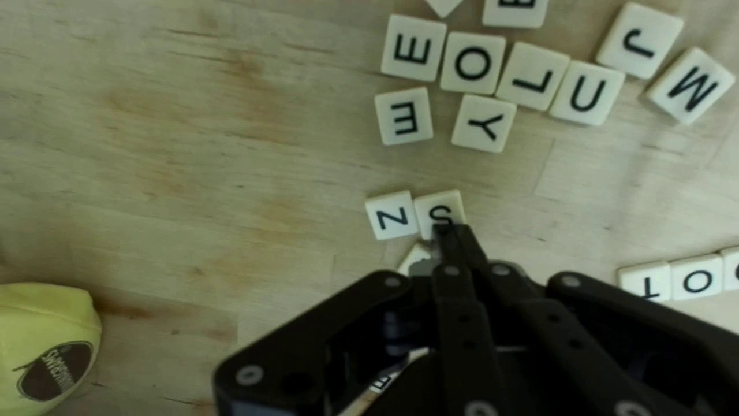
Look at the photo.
Give me the range from the camera to the pale tile at (414, 256). (in mm)
180 mm
Could you estimate how much farther the spot at pixel (123, 219) is from the camera than the spot at pixel (373, 148)? (in mm)
26 mm
Tell me the distance from the viewpoint to the yellow bag at (46, 346). (in mm)
187 mm
